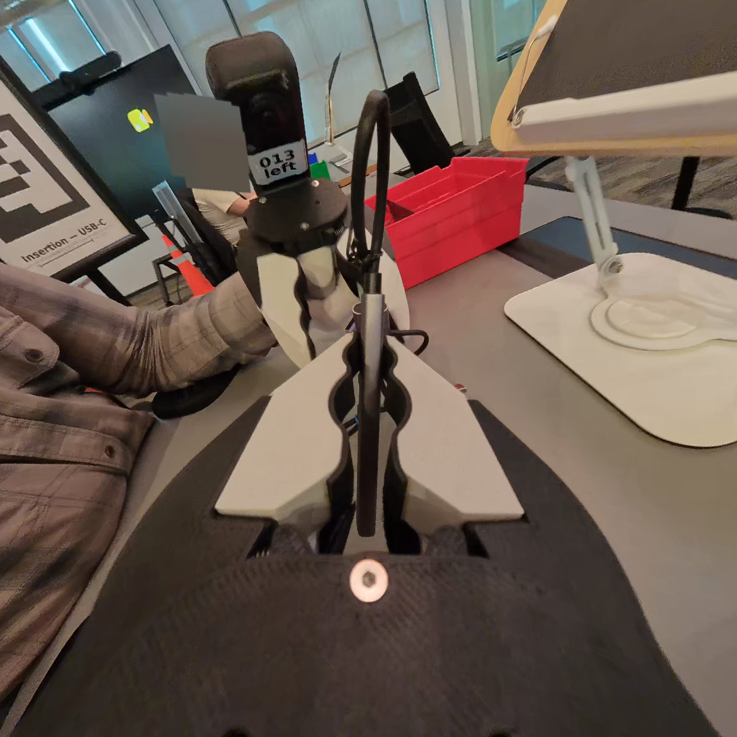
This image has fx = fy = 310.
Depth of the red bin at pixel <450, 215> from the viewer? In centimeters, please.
42
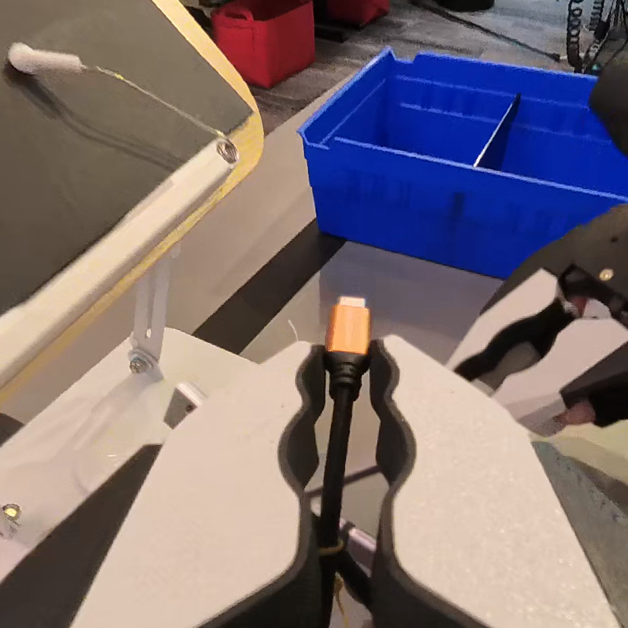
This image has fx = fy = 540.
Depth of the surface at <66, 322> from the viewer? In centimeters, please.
21
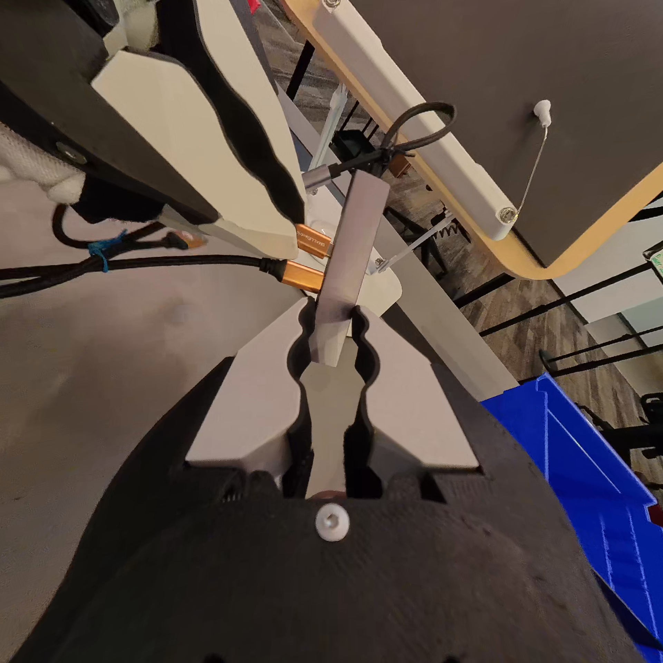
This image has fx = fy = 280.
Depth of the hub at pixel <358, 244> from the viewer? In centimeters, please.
15
